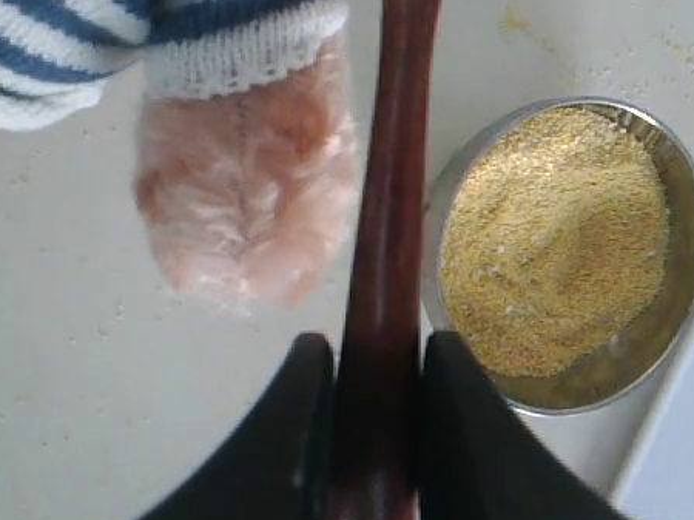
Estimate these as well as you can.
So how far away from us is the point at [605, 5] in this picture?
About 37.7 cm.
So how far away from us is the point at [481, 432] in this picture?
About 8.9 cm.
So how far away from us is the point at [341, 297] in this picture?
About 36.5 cm.
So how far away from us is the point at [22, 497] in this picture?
About 33.7 cm.
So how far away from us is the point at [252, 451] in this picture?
About 8.5 cm.
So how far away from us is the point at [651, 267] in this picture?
About 36.3 cm.
